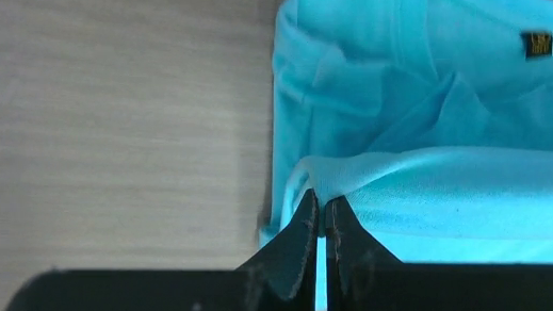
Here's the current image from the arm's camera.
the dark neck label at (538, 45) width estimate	2cm
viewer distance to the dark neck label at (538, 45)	25cm
